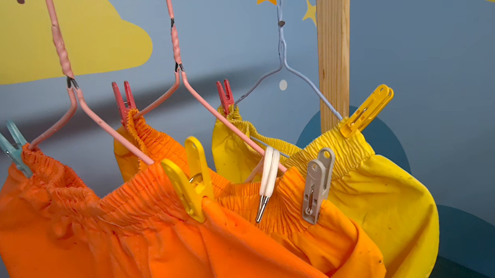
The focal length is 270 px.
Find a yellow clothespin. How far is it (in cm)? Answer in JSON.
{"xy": [193, 187], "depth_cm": 17.9}
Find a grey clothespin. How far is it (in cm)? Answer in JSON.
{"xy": [320, 166], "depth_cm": 18.1}
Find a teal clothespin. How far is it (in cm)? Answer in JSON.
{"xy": [13, 151], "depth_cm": 22.0}
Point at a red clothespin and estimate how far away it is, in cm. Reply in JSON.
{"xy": [225, 96], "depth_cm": 40.7}
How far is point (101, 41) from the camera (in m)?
0.404
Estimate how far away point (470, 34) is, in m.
0.487
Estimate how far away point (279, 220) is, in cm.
22.3
